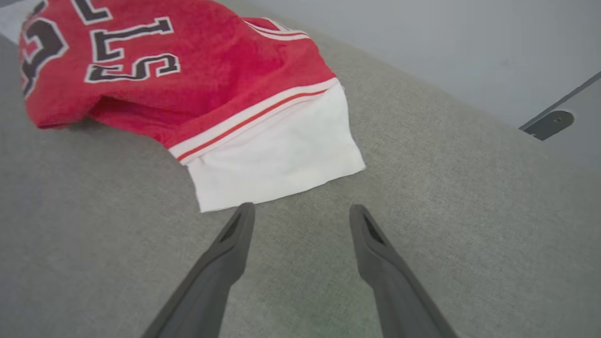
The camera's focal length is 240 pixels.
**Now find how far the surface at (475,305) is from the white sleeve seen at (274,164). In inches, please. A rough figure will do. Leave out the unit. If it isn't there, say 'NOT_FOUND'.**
8

